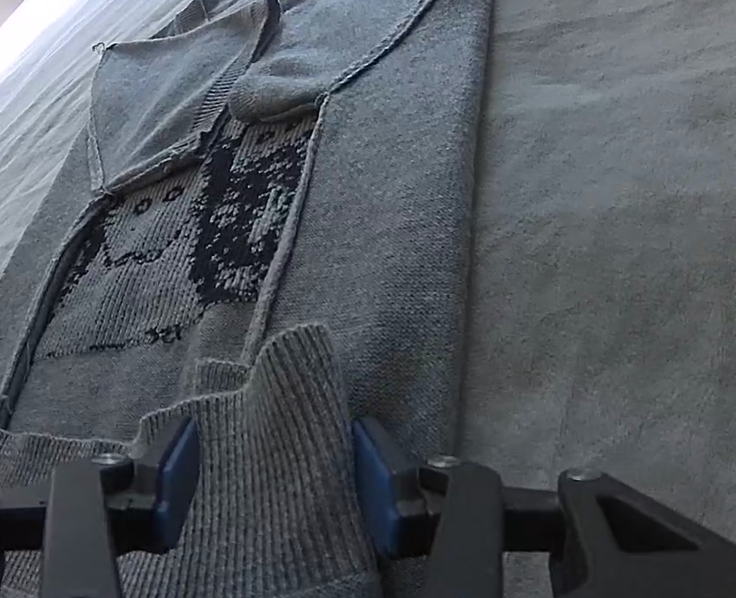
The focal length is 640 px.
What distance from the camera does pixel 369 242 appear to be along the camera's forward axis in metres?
0.207

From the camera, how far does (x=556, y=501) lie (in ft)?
0.295

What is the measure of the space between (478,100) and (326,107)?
74 millimetres

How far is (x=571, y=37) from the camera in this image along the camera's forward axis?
0.240 m

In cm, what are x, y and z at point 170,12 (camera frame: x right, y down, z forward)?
(-18.0, -27.1, 54.1)

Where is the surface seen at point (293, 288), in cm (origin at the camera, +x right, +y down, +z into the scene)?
(-2.5, -0.4, 21.5)

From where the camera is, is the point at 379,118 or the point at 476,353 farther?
the point at 379,118

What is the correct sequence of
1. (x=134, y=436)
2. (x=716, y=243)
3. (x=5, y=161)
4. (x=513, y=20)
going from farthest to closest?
(x=5, y=161), (x=513, y=20), (x=134, y=436), (x=716, y=243)

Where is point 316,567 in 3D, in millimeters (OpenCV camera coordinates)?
(-10, 59, 133)

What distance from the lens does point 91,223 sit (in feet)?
1.063

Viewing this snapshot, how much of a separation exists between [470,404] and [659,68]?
0.140 meters

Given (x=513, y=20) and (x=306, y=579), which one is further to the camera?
(x=513, y=20)

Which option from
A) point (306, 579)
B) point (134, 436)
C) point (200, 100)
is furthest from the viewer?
point (200, 100)

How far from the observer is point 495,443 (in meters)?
0.157

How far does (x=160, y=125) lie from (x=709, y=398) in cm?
32.1

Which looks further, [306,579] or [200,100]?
[200,100]

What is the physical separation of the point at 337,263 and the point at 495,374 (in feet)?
0.224

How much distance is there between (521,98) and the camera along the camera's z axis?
0.232m

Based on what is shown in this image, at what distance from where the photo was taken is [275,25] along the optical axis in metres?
0.368

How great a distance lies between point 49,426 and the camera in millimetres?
242

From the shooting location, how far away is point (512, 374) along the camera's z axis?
167 millimetres

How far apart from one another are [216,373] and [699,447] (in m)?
0.148

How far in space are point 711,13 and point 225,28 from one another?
0.311 meters
